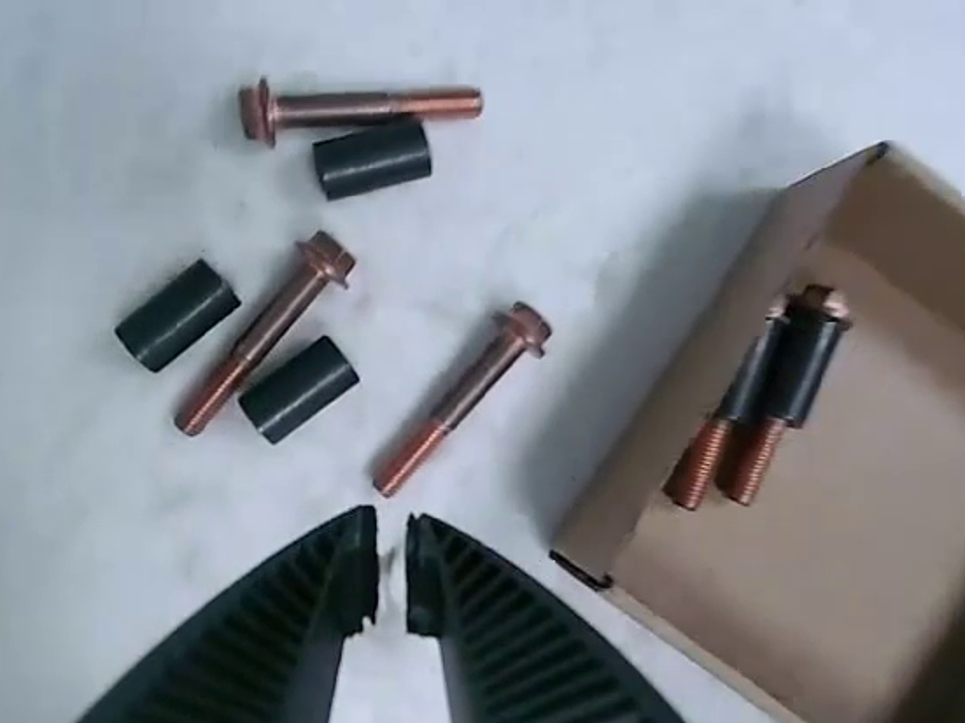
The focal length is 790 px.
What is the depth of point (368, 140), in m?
0.238
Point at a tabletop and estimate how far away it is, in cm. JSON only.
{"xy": [28, 527], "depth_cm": 24.0}
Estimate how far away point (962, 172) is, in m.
0.276
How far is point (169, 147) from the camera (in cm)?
24.7
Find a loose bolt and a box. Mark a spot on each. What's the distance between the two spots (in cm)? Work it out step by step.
Loose bolt: pixel (463, 400), depth ≈ 24.6 cm
Box: pixel (780, 597), depth ≈ 26.4 cm
Offset across the image ≈ 12.4 cm
Depth offset = 26.4 − 24.6 = 1.8 cm
Total distance = √(offset across the image² + depth offset²) = √(12.4² + 1.8²) = 12.5 cm
